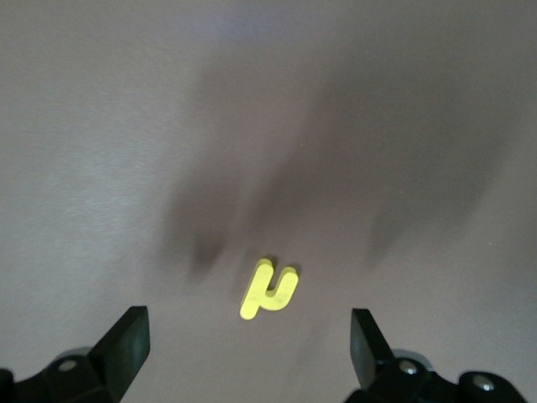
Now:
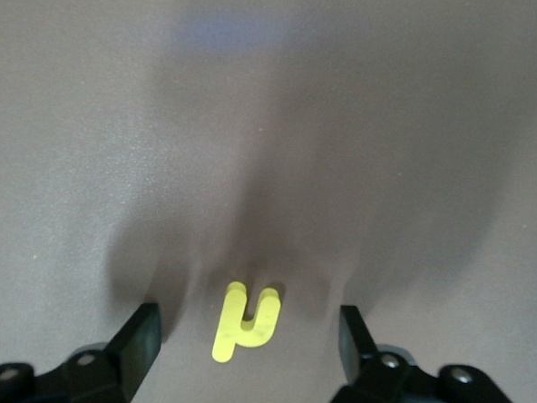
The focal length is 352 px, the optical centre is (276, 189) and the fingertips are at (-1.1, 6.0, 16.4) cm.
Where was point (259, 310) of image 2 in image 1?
[281, 282]
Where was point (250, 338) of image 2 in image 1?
[271, 303]
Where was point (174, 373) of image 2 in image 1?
[206, 325]
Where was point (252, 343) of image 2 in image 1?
[272, 307]
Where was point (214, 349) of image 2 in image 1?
[242, 308]
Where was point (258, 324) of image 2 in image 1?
[279, 293]
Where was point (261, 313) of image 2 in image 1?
[282, 285]
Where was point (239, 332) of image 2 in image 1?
[263, 297]
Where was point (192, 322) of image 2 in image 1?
[226, 287]
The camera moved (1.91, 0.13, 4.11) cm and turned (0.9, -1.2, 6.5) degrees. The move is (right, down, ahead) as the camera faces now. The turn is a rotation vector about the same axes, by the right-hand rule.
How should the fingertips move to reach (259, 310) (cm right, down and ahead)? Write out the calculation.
Same point in image 1: (281, 282)
Lens distortion: small
With the camera's turn undone = (281, 282) rotated by (-0.9, 1.2, -6.5) degrees = (299, 286)
Shift in x = 299 - 259 = 40 px
Pixels from centre = 299 - 276 = 23 px
Depth = (focal length * move right - pixels from centre * move ahead) / shift = (352 * 1.91 - 23 * 4.11) / 40 = (672.32 - 94.53) / 40 = 577.79 / 40 = 14.4 cm
Right of the camera = (x - centre x) * depth / focal length = (259 - 276) * 14.4 / 352 = -0.7 cm
Down from the camera = (y - centre y) * depth / focal length = (310 - 189) * 14.4 / 352 = 5.0 cm
Offset = (right, down, depth) - fingertips = (-0.7, 5.0, 14.4) - (-1.1, 6.0, 16.4) = (0.4, -1.0, -2.0) cm
Is that point where the fingertips would close? maybe
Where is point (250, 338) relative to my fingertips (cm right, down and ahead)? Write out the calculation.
Same point in image 1: (271, 303)
Lens distortion: small
With the camera's turn undone = (271, 303) rotated by (-0.9, 1.2, -6.5) degrees = (292, 309)
Shift in x = 292 - 250 = 42 px
Pixels from centre = 292 - 276 = 16 px
Depth = (focal length * move right - pixels from centre * move ahead) / shift = (352 * 1.91 - 16 * 4.11) / 42 = (672.32 - 65.76) / 42 = 606.56 / 42 = 14.4 cm
Right of the camera = (x - centre x) * depth / focal length = (250 - 276) * 14.4 / 352 = -1.1 cm
Down from the camera = (y - centre y) * depth / focal length = (338 - 189) * 14.4 / 352 = 6.1 cm
Offset = (right, down, depth) - fingertips = (-1.1, 6.1, 14.4) - (-1.1, 6.0, 16.4) = (0.0, 0.1, -2.0) cm
Is that point where the fingertips would close? yes
